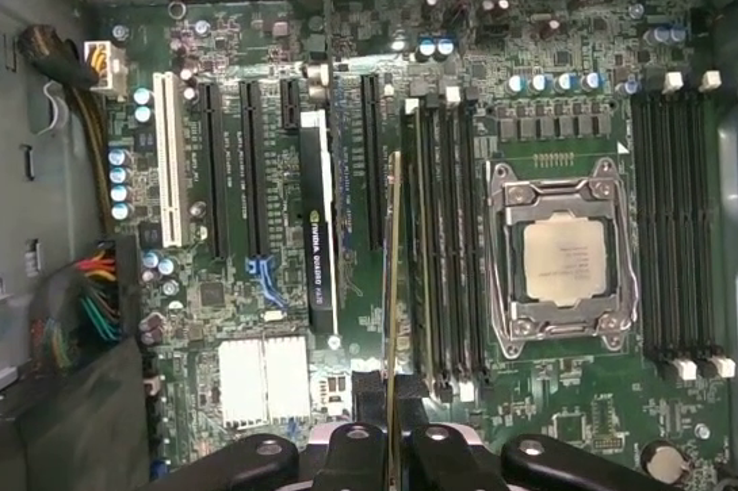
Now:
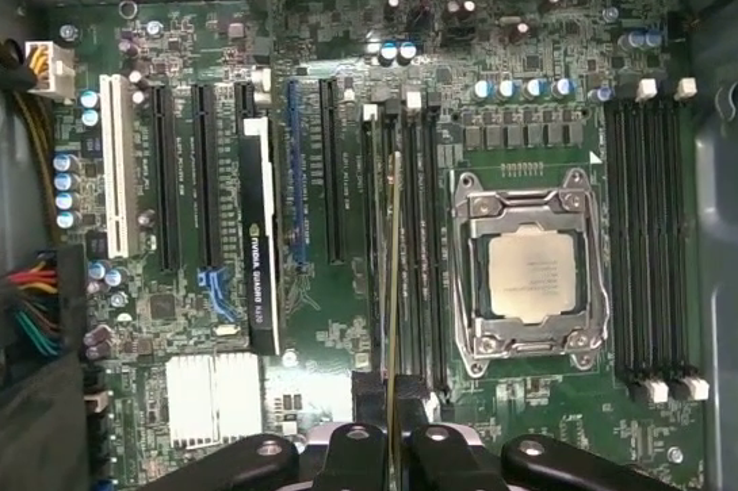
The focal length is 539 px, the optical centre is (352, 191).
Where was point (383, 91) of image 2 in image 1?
[422, 86]
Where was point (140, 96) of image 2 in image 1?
[191, 93]
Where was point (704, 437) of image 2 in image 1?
[730, 414]
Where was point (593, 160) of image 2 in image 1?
[621, 150]
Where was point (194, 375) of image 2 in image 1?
[244, 359]
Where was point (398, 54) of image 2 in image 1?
[436, 51]
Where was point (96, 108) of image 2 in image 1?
[149, 105]
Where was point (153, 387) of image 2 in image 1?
[204, 371]
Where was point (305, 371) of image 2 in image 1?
[349, 354]
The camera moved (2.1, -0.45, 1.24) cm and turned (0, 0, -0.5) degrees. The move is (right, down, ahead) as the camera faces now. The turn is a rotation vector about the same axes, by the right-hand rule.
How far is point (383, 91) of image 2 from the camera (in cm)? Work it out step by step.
Same point in image 1: (422, 86)
Lens distortion: small
Without the rotation = (422, 86) rotated by (0, 0, 0.5) degrees = (423, 87)
Shift in x = 423 − 383 = 40 px
Pixels from centre = 423 − 352 = 71 px
Depth = (focal length × move right − pixels from centre × move ahead) ÷ shift = (539 × 2.1 − 71 × 1.24) ÷ 40 = (1131.9 − 88.04) ÷ 40 = 1043.86 ÷ 40 = 26.1 cm
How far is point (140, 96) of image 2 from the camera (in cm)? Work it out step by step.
Same point in image 1: (191, 93)
Lens distortion: small
Without the rotation = (191, 93) rotated by (0, 0, 0.5) degrees = (192, 92)
Shift in x = 192 − 140 = 52 px
Pixels from centre = 192 − 352 = -160 px
Depth = (focal length × move right − pixels from centre × move ahead) ÷ shift = (539 × 2.1 − (-160) × 1.24) ÷ 52 = (1131.9 − (-198.4)) ÷ 52 = 1330.3 ÷ 52 = 25.6 cm
